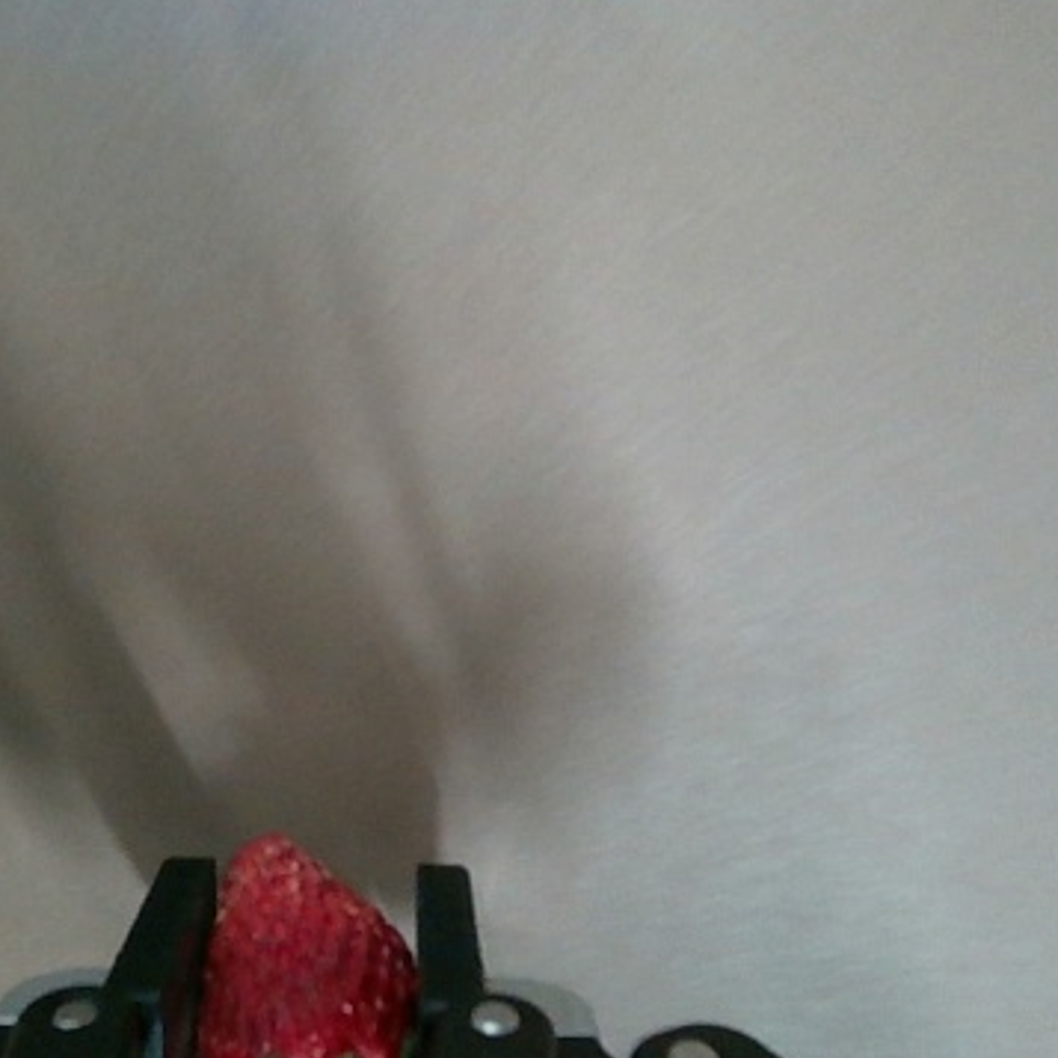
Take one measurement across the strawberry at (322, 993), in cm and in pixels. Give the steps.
Real size: about 2.5 cm
Opposite edges: (205, 985), (415, 1000)
Apparent size = sqrt((415 - 205)^2 + (1000 - 985)^2) = 211 px
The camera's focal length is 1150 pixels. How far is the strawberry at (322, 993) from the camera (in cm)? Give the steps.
Distance = focal length * real size / apparent size = 1150 * 2.5 / 211 = 13.6 cm
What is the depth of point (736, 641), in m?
0.151
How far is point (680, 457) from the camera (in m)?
0.146
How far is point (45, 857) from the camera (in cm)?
16.3
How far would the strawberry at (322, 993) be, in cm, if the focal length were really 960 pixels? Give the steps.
Distance = focal length * real size / apparent size = 960 * 2.5 / 211 = 11.4 cm
